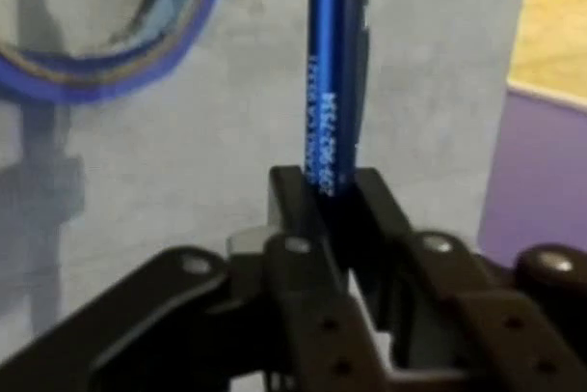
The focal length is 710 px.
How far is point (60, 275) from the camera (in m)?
0.263
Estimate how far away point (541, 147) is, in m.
1.397
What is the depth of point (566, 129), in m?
1.348
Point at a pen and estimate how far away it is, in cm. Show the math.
Position in the image: (325, 29)
Edges: (308, 37), (368, 39)
Size in the image = √((368 - 308)² + (39 - 37)²) = 60 px
Actual size ≈ 1.3 cm
Depth = focal length × actual size / size in the image = 710 × 1.3 / 60 = 15.4 cm
